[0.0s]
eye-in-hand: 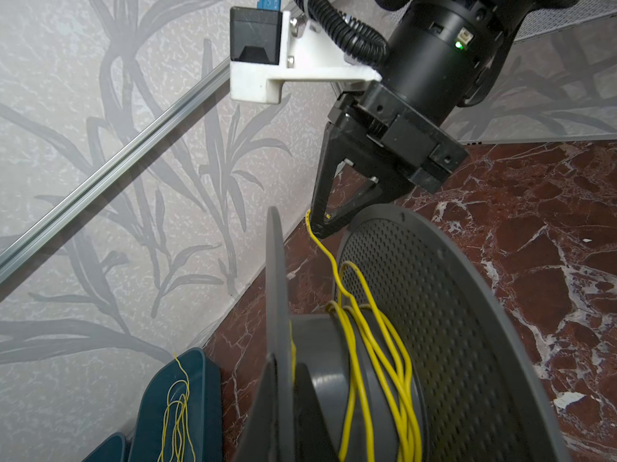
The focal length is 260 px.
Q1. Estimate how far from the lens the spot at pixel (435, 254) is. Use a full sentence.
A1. The spot at pixel (435, 254) lies at roughly 11.1 cm from the camera.

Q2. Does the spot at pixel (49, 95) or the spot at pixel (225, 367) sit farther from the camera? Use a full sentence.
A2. Of the spot at pixel (49, 95) and the spot at pixel (225, 367), the one sitting further away is the spot at pixel (225, 367).

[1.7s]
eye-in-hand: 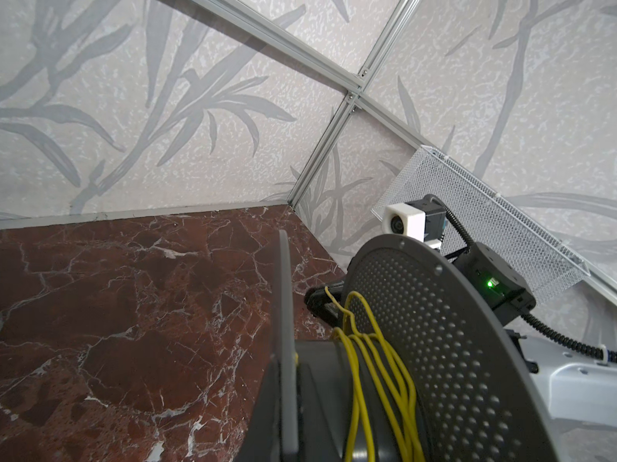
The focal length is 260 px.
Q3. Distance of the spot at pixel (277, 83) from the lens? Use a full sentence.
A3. Judging by eye, the spot at pixel (277, 83) is 57.2 cm from the camera.

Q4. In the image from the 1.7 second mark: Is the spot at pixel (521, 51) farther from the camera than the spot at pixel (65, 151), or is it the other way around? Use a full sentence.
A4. Comparing the spot at pixel (521, 51) with the spot at pixel (65, 151), the object at greater depth is the spot at pixel (521, 51).

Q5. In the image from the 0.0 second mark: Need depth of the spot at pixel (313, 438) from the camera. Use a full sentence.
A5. Judging by eye, the spot at pixel (313, 438) is 6.2 cm from the camera.

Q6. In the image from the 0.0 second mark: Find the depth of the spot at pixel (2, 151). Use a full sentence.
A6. Along the camera's viewing axis, the spot at pixel (2, 151) is 37.2 cm out.

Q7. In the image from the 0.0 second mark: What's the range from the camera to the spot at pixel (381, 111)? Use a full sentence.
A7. In camera coordinates, the spot at pixel (381, 111) has a depth of 13.5 cm.

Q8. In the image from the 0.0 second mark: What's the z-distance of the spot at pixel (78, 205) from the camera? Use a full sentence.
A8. In camera coordinates, the spot at pixel (78, 205) has a depth of 41.4 cm.

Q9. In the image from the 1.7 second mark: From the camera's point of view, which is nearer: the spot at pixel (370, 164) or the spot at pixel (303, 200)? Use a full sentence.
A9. From the camera's viewpoint, the closer of the spot at pixel (370, 164) and the spot at pixel (303, 200) is the spot at pixel (370, 164).

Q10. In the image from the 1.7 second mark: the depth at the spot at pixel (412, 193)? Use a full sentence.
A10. Judging by eye, the spot at pixel (412, 193) is 65.9 cm from the camera.

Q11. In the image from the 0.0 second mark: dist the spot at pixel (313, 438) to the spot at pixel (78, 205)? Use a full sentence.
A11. Measured point to point, the spot at pixel (313, 438) and the spot at pixel (78, 205) are 53.4 cm apart.

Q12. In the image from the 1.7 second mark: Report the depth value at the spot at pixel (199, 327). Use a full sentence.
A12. Seen from the camera, the spot at pixel (199, 327) lies at a depth of 42.3 cm.

